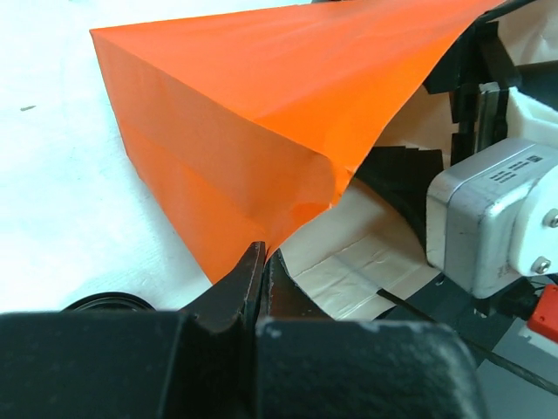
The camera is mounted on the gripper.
the surface at (271, 116) depth	11.8 cm
camera depth of the surface at (520, 115)	12.8 cm
sensor-to-surface at (242, 210) distance	14.6 cm
farther item, the surface at (36, 304) vs the surface at (85, 110)	the surface at (85, 110)
